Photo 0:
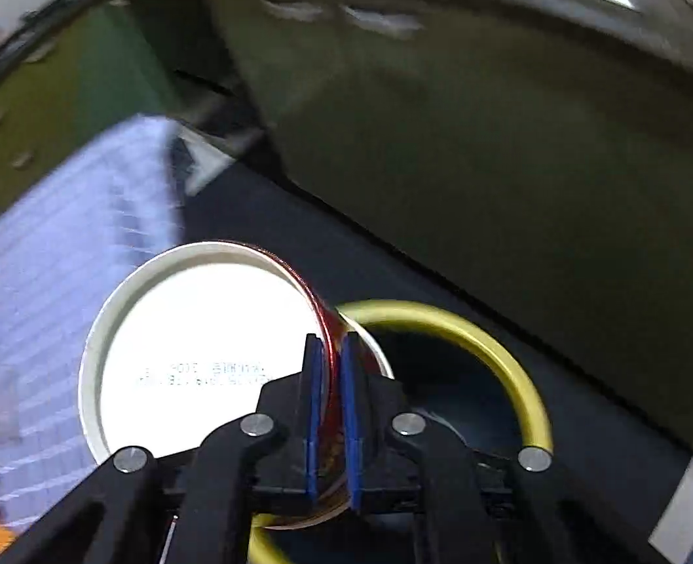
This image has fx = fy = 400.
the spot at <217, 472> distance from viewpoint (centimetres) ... 6.7
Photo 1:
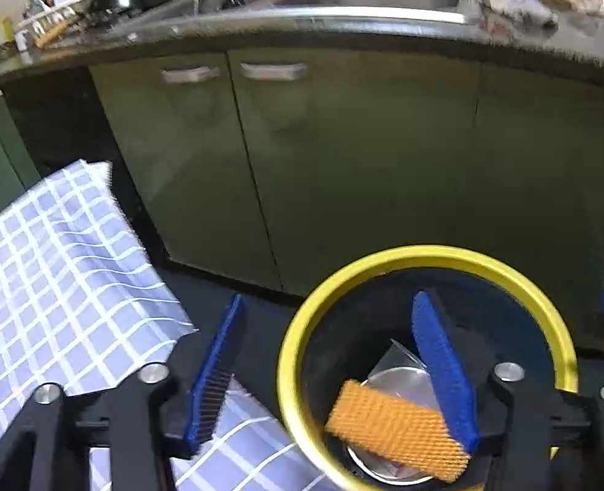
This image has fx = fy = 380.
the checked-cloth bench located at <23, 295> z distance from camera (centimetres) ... 28.5
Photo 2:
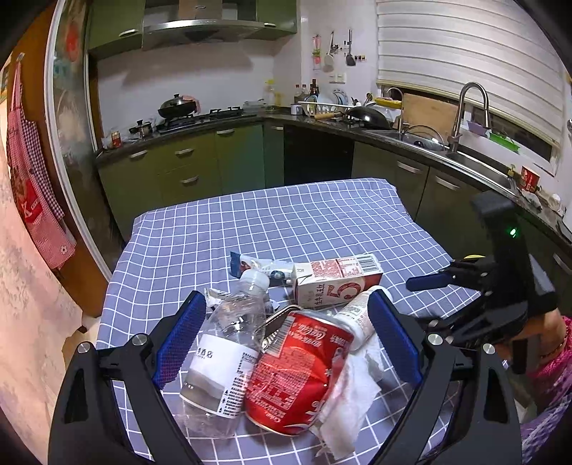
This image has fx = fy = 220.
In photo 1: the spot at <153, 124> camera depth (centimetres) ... 74.7
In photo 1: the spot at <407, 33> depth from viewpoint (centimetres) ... 42.6
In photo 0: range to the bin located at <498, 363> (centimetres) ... 26.5
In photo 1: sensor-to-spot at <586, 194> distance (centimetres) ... 48.6
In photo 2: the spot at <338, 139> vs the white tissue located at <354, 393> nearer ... white tissue located at <354, 393>
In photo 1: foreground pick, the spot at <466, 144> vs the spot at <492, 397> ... spot at <492, 397>
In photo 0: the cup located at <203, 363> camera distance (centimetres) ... 12.8
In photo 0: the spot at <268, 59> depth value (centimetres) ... 70.7
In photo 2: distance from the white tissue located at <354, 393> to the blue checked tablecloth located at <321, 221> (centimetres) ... 33.9
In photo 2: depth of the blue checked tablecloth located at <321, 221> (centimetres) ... 44.3
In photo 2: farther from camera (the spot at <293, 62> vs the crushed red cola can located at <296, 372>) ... spot at <293, 62>
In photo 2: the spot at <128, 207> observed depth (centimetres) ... 124.5
